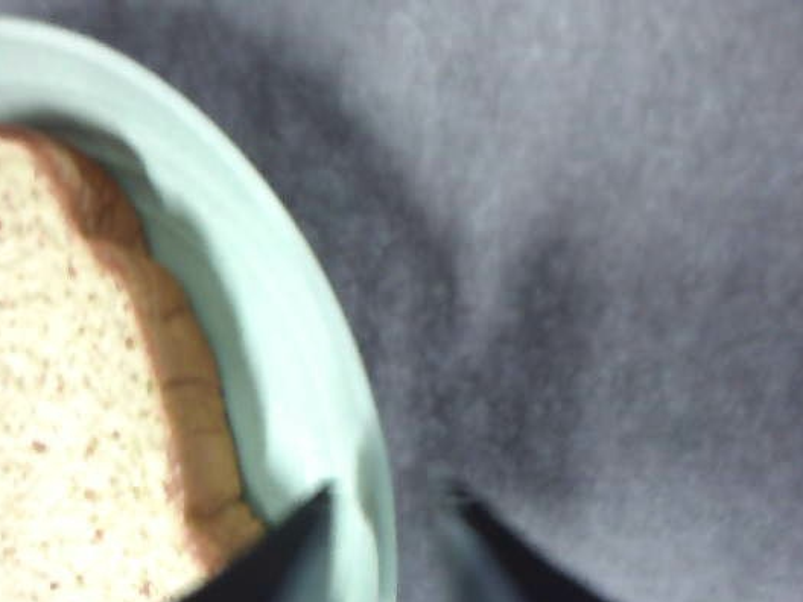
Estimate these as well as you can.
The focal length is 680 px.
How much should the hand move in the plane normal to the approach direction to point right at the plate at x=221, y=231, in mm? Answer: left by 38mm, up by 45mm
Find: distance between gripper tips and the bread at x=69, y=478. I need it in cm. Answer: 7.7cm
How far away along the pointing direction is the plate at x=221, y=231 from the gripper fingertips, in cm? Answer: 4.5cm
